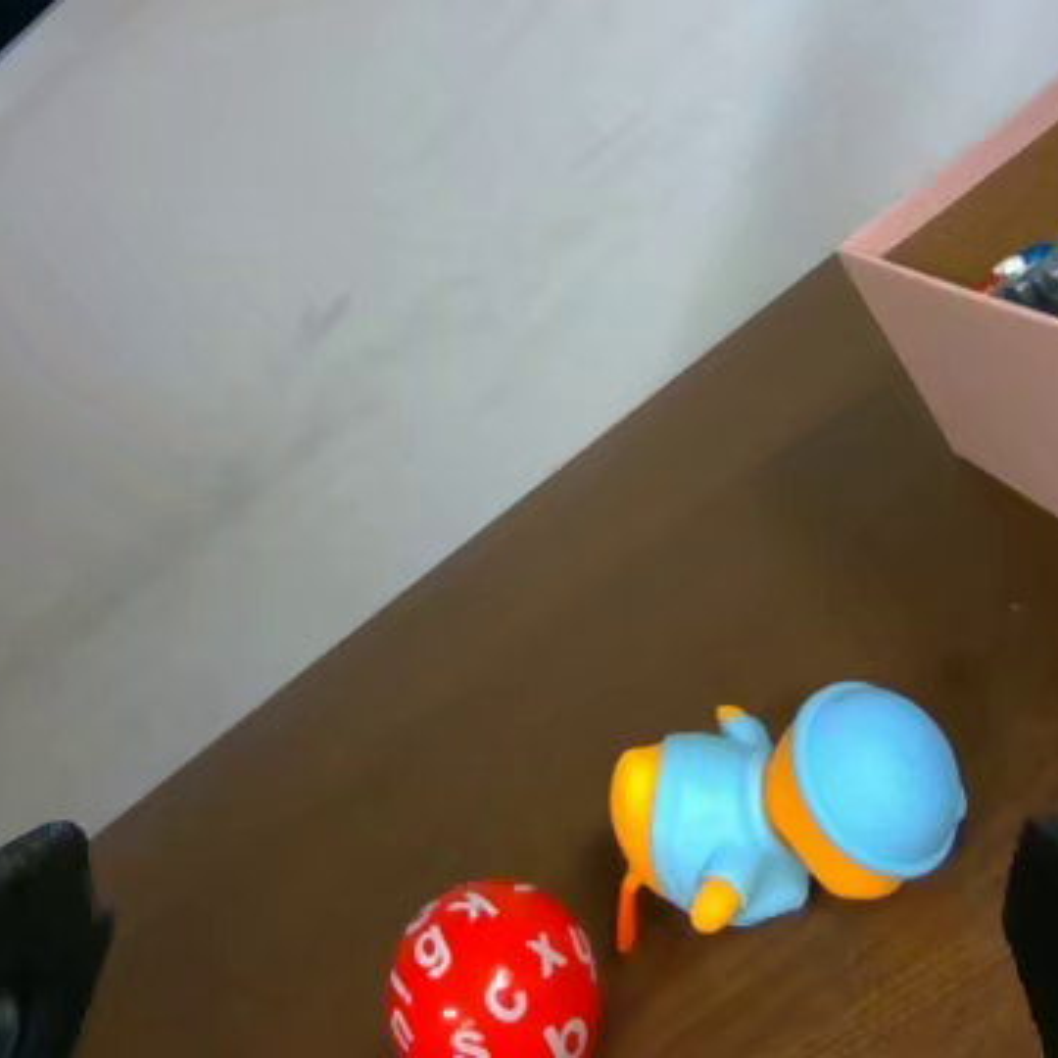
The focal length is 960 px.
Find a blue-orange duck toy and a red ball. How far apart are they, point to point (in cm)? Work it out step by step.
Blue-orange duck toy: pixel (747, 812), depth ~ 27.7 cm
Red ball: pixel (492, 997), depth ~ 26.1 cm
Difference across the image ~ 8.7 cm
Depth difference = 27.7 - 26.1 = 1.6 cm
Straight-line distance = sqrt(difference across the image**2 + depth difference**2) = sqrt(8.7**2 + 1.6**2) = 8.8 cm
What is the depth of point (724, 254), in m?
0.601
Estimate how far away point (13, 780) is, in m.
0.666
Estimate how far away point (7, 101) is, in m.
0.508
